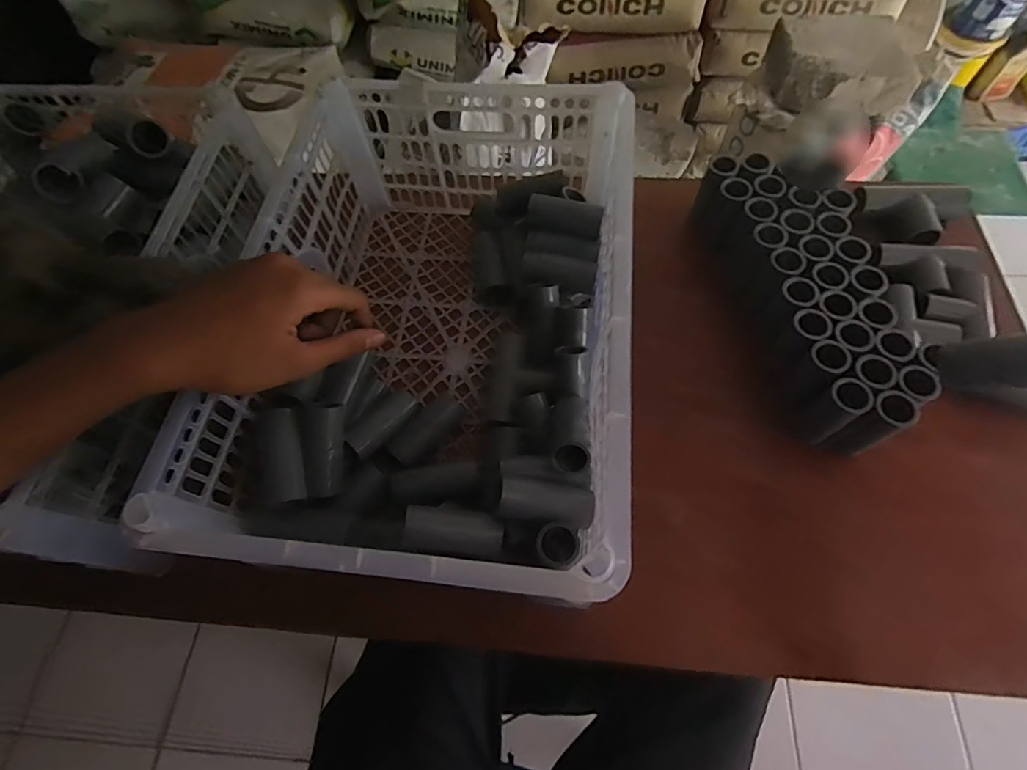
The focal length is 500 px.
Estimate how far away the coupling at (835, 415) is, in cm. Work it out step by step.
Edge pixels: (799, 435), (868, 387)
Real size ≈ 6.7 cm
Size in the image = √((868 - 799)² + (435 - 387)²) = 84 px
Distance from the camera = focal length · real size / size in the image = 500 · 6.7 / 84 = 39.9 cm
